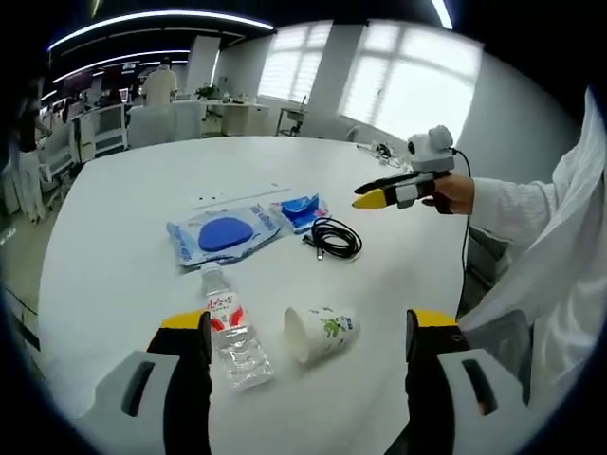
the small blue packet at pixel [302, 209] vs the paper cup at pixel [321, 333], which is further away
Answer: the small blue packet
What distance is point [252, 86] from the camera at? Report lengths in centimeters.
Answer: 380.4 centimeters
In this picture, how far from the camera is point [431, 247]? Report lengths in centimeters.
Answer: 54.4 centimeters
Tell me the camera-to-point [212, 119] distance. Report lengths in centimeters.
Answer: 415.8 centimeters
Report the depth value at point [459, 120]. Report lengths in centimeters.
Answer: 153.7 centimeters
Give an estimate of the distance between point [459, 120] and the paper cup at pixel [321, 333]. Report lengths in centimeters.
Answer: 251.1 centimeters
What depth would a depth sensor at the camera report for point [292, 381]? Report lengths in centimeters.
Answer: 19.3 centimeters
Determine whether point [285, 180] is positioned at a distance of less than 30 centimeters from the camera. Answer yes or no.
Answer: no
